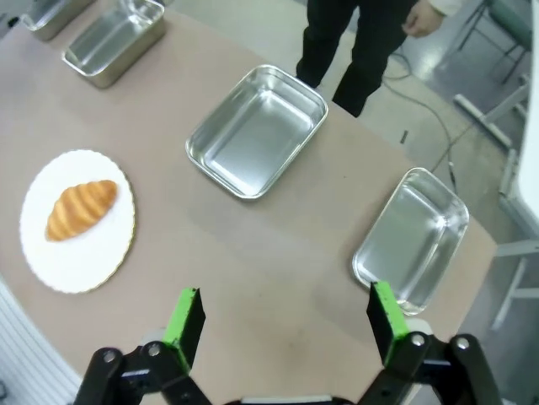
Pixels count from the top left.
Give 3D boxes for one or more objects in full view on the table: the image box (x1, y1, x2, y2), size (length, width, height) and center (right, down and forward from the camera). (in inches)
metal tray: [352, 168, 469, 315], [7.0, 4.8, 1.6], [8.1, 2.1, 15.7] in
metal tray: [186, 65, 328, 199], [7.1, 4.8, 1.7], [-0.6, -3.9, 16.5] in

